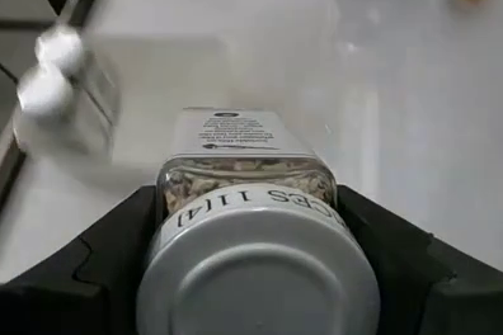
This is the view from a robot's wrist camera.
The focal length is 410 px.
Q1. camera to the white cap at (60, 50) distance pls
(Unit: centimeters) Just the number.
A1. 37.2

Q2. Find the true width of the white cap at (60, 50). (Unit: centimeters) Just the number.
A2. 4.9

